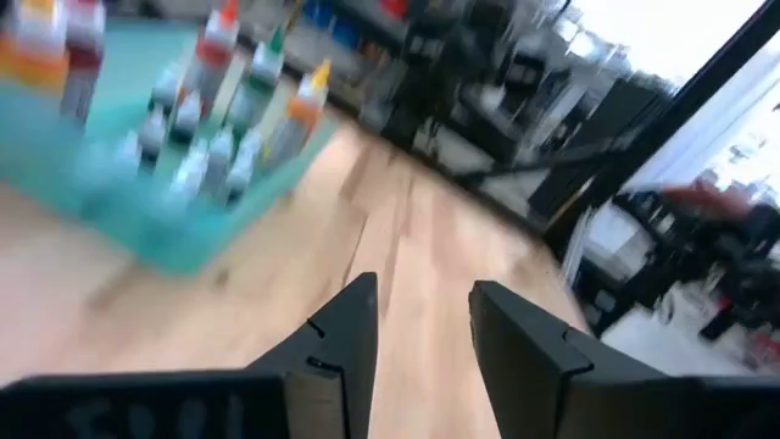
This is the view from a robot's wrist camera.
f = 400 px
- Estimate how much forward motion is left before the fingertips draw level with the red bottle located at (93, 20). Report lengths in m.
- I'd say 0.187 m.
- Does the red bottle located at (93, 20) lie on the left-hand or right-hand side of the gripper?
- My answer: left.
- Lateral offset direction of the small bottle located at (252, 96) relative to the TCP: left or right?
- Looks like left.
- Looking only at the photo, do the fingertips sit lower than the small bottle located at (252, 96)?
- Yes.
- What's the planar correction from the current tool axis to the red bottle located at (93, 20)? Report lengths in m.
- Shift 0.206 m to the left and 0.093 m up.
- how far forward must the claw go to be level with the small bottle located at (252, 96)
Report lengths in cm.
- Roughly 31.0 cm.
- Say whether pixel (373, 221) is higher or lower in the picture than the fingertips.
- In the picture, pixel (373, 221) appears higher than the fingertips.
